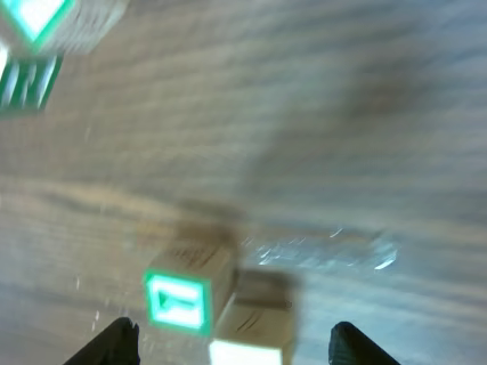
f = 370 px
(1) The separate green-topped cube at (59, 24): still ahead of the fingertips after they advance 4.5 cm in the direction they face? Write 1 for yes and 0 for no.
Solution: 1
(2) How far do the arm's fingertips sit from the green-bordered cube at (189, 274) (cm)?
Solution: Estimated at 5.9 cm.
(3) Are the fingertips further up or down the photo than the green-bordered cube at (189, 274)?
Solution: In the photo, the fingertips appear further down.
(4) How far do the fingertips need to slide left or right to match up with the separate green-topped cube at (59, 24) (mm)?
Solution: Looks like 64 mm left.
